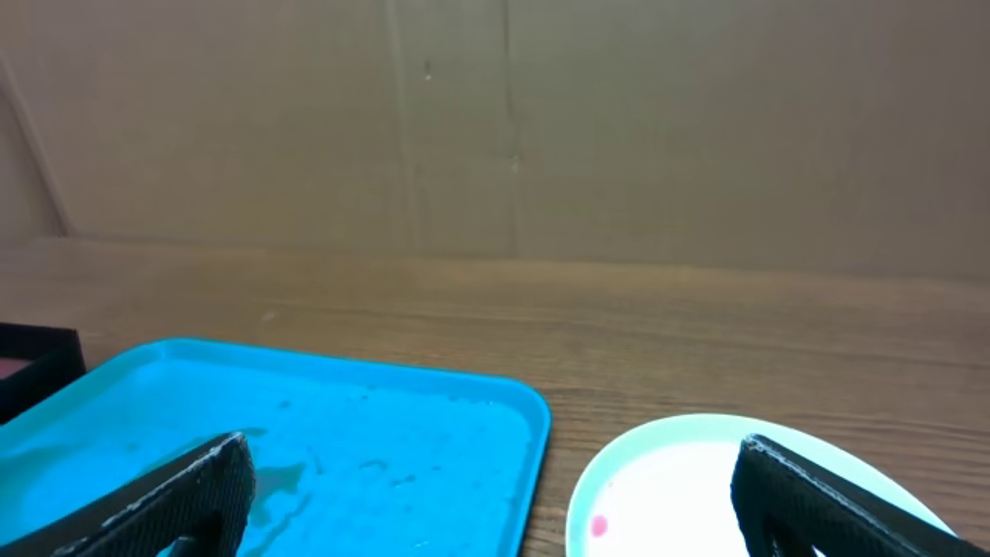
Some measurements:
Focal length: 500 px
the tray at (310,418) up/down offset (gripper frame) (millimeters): 194 down
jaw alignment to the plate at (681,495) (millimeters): 114 right, then 174 down
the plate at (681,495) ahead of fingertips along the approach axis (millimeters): 148
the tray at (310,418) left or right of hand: left
